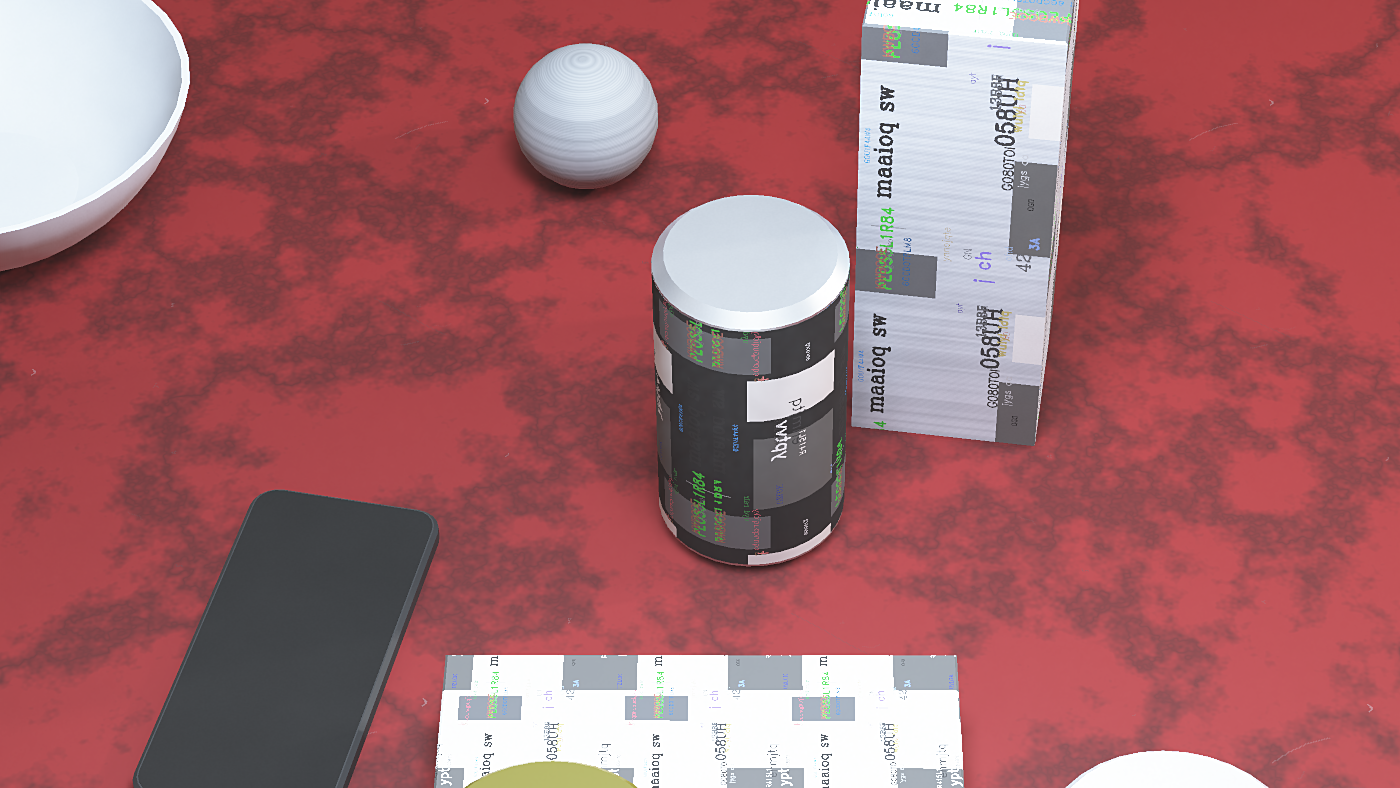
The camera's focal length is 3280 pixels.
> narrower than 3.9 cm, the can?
No.
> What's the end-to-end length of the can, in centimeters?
13.2 cm.
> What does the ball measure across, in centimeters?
5.6 cm.
